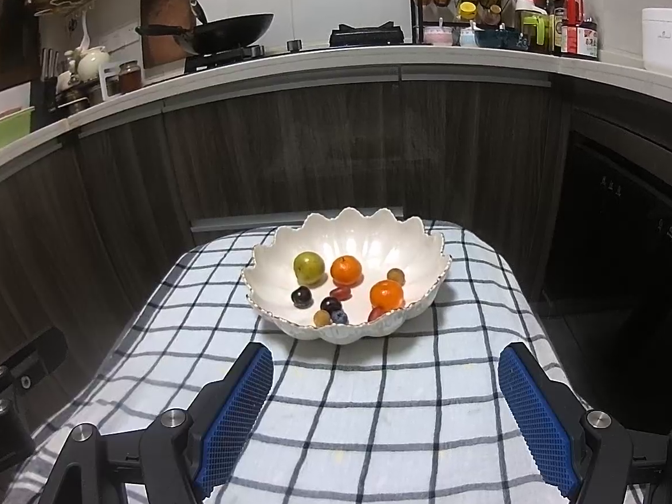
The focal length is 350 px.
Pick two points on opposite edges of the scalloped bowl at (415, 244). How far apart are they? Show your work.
Real size ~ 27.5 cm
Opposite edges: (247, 296), (446, 254)
Apparent size = sqrt((446 - 247)**2 + (296 - 254)**2) = 203 px
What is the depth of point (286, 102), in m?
0.727
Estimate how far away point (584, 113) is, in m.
0.645
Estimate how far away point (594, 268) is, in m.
0.680
